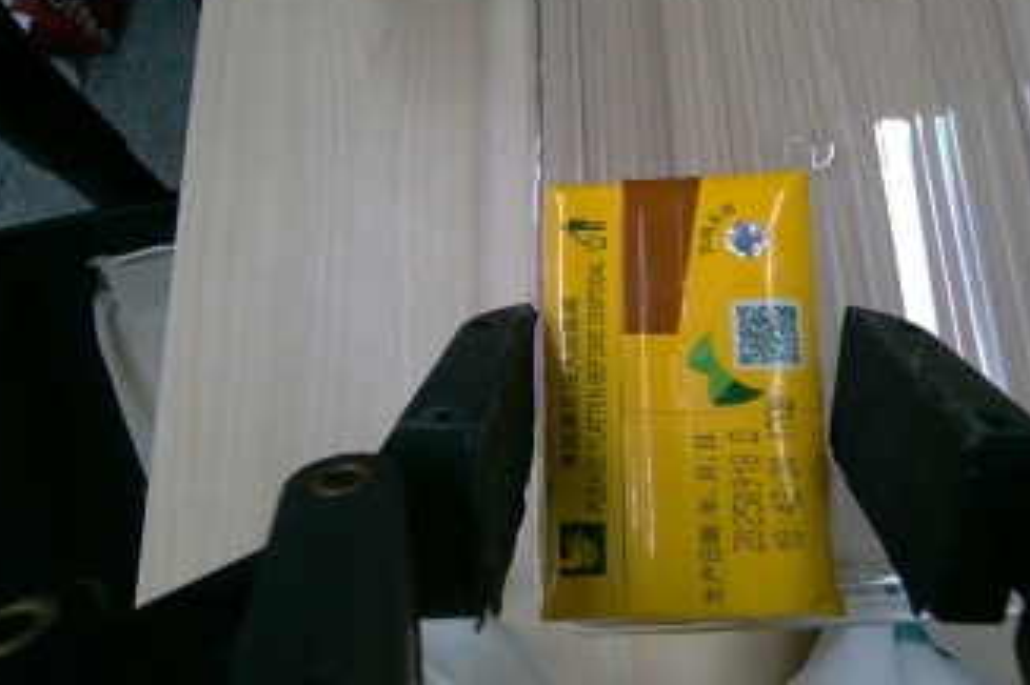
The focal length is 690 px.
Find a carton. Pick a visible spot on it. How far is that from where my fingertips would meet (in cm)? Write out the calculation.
Where the fingertips would meet: at (672, 359), depth: about 11.2 cm
Carton: at (677, 402), depth: about 8.2 cm
Ahead = object depth - fingertip depth = 8.2 - 11.2 = -3.0 cm
Right of the fingertips: about -0.2 cm
Down from the fingertips: about 0.3 cm
Distance = sqrt(ahead^2 + right^2 + down^2) = sqrt((-3.0)^2 + (-0.2)^2 + 0.3^2) = 3.0 cm
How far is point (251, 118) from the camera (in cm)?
24.5
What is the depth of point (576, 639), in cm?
19.3
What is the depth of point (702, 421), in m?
0.081
